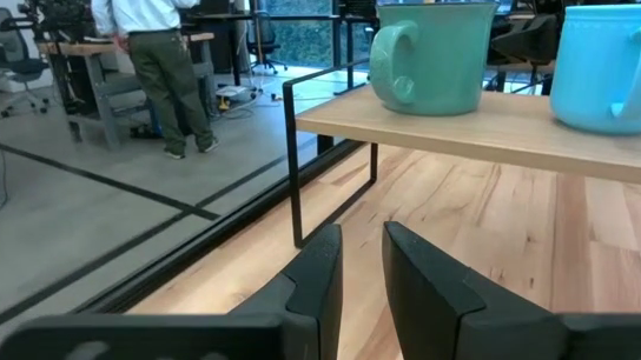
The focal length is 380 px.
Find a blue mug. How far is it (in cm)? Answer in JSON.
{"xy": [626, 64], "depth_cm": 26.1}
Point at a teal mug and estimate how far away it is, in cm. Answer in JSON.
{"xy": [434, 53], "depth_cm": 32.8}
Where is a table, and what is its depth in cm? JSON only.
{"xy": [84, 48], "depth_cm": 289.0}
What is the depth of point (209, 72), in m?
3.649
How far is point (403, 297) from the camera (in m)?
0.085
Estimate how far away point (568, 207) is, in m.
0.501
